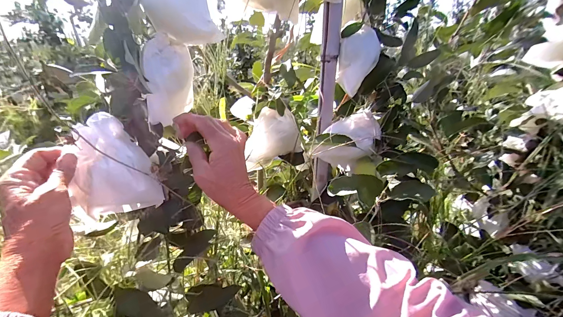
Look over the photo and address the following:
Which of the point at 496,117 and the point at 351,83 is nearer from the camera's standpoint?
the point at 351,83

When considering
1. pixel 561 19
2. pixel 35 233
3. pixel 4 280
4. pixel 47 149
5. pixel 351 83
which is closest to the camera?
pixel 4 280

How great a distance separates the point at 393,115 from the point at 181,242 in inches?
16.57

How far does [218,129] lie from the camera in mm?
323

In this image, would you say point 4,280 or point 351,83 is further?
point 351,83

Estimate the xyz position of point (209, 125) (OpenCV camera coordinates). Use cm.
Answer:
(-8.8, -4.0, 31.7)

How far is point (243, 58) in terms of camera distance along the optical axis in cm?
56.6

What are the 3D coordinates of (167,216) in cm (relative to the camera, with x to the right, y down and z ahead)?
(-15.9, 8.0, 36.1)

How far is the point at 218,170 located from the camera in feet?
1.022

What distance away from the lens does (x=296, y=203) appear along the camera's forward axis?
23.24 inches

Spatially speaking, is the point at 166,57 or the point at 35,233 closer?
the point at 35,233

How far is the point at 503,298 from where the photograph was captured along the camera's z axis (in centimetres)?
48.5

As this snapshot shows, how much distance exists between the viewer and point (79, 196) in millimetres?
329

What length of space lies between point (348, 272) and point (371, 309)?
0.038 m

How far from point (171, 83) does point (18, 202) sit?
205 mm

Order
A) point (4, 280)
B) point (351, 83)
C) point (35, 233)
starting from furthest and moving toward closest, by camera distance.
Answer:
point (351, 83) > point (35, 233) > point (4, 280)

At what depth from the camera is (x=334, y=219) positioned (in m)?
0.304

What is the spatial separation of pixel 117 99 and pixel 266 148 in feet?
0.999

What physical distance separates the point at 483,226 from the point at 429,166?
294mm

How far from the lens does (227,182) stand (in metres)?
0.312

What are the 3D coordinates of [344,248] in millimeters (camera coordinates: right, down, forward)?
(69, 98, 284)

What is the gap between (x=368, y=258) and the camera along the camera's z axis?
0.274 m

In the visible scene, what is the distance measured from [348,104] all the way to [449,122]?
20.9 cm
